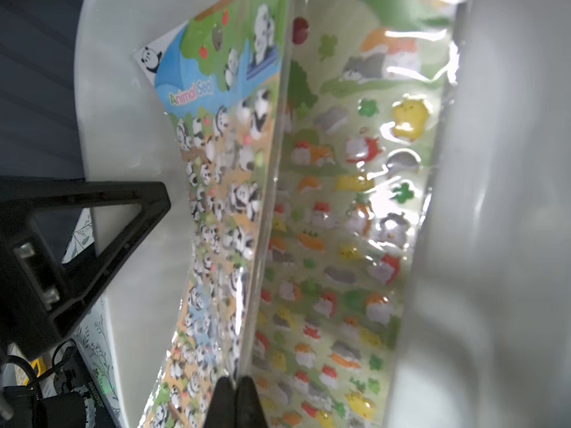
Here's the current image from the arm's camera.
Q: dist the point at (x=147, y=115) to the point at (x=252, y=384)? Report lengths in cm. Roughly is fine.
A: 11 centimetres
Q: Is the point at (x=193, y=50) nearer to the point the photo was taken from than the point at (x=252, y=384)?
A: No
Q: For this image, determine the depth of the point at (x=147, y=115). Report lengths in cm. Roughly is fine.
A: 13 centimetres
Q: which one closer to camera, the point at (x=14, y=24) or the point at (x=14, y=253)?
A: The point at (x=14, y=253)
